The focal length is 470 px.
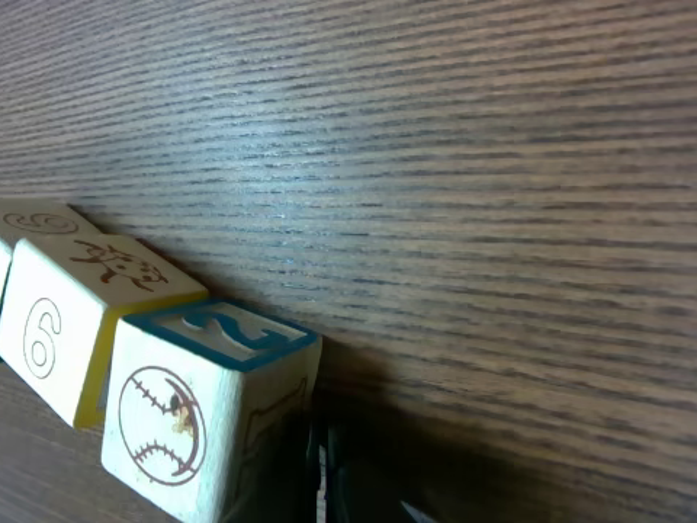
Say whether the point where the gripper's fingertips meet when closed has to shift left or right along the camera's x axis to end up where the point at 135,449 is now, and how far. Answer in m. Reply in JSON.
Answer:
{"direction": "left", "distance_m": 0.033}

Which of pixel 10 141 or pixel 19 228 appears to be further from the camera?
pixel 10 141

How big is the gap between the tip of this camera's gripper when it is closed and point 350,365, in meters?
0.01

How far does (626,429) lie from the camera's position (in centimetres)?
7.8

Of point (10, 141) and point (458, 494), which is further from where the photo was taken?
point (10, 141)

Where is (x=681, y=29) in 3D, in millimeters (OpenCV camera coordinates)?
(49, -34, 72)

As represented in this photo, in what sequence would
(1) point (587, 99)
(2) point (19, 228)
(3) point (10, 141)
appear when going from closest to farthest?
(1) point (587, 99) → (2) point (19, 228) → (3) point (10, 141)

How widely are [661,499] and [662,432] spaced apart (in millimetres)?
11

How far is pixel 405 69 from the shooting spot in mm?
90

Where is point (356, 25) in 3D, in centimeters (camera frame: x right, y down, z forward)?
(0.1, -4.7, 9.3)

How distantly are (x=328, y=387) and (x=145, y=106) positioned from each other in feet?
0.28

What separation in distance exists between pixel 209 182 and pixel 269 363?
0.05 metres

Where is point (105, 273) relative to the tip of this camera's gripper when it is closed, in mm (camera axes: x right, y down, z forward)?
(-46, -32, 2)

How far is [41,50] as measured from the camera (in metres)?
0.14

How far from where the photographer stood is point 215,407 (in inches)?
2.97

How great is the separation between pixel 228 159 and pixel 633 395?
9.2 cm

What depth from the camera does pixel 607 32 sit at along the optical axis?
75 millimetres

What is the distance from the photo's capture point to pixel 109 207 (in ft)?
0.41

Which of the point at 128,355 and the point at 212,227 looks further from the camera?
the point at 212,227

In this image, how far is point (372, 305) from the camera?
9.5 centimetres

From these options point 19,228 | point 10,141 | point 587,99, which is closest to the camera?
point 587,99

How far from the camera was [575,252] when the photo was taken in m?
0.08

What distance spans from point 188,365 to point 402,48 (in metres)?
0.07

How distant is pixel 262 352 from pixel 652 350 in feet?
0.21

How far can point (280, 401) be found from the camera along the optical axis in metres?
0.09

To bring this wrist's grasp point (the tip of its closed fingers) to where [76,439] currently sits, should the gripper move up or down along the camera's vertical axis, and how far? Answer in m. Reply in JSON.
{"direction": "down", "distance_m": 0.020}

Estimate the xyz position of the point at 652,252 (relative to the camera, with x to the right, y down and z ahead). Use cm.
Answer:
(4.7, -0.1, 7.5)
